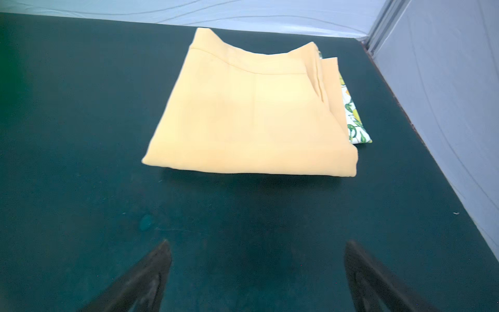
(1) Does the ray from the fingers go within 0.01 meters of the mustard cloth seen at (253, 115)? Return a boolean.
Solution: False
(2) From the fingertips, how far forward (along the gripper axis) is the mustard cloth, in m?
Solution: 0.153 meters.
